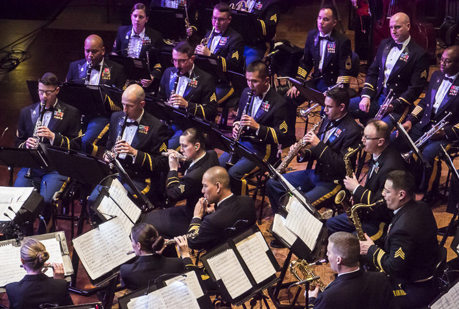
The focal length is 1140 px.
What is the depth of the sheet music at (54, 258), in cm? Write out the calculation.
Edge pixels: (46, 239), (51, 276)
True size ≈ 34.9 cm
Size in pixels = √((51 − 46)² + (276 − 239)²) = 37 px
Distance from the camera = focal length × true size ÷ size in pixels = 1140 × 34.9 ÷ 37 = 1075.3 cm
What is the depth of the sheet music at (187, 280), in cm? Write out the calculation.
Edge pixels: (166, 284), (195, 273)
True size ≈ 25.6 cm
Size in pixels = √((195 − 166)² + (284 − 273)²) = 31 px
Distance from the camera = focal length × true size ÷ size in pixels = 1140 × 25.6 ÷ 31 = 941.4 cm
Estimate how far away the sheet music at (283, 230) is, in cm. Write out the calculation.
Edge pixels: (274, 216), (296, 239)
True size ≈ 28.9 cm
Size in pixels = √((296 − 274)² + (239 − 216)²) = 32 px
Distance from the camera = focal length × true size ÷ size in pixels = 1140 × 28.9 ÷ 32 = 1029.6 cm
